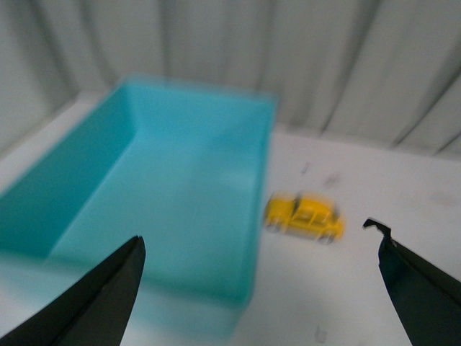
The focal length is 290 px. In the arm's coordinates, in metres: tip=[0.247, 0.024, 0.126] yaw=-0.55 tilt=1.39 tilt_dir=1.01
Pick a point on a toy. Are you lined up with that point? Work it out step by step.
Toy: pixel (304, 218)
Going straight down, the gripper lands: below the image
Gap right in the image ≈ 0.099 m
Gap up in the image ≈ 0.178 m
Image right, in the arm's axes = (cos(yaw), sin(yaw)) = (cos(-0.55), sin(-0.55)) = (0.853, -0.523)
Image up, in the arm's axes = (-sin(yaw), cos(yaw)) = (0.523, 0.853)
Move = gap right × image right + gap up × image up = 0.099 × (0.853, -0.523) + 0.178 × (0.523, 0.853) = (0.178, 0.100) m
New position = tip + move = (0.247, 0.024) + (0.178, 0.100) = (0.425, 0.124) m
Length of the move = √(0.178² + 0.100²) = 0.204 m
Lined up (within 0.02 m)? 0.204 ≥ 0.02, so no
